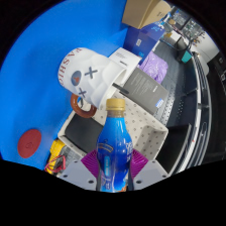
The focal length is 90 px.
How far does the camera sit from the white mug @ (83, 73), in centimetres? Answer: about 9.7 centimetres
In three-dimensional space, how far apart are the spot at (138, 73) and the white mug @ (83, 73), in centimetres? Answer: about 29.8 centimetres
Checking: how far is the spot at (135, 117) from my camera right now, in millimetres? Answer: about 366 millimetres
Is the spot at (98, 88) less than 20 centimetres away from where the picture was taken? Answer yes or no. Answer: yes
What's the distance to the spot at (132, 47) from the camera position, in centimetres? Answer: about 25.9 centimetres
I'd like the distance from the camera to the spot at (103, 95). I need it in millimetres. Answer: about 103 millimetres
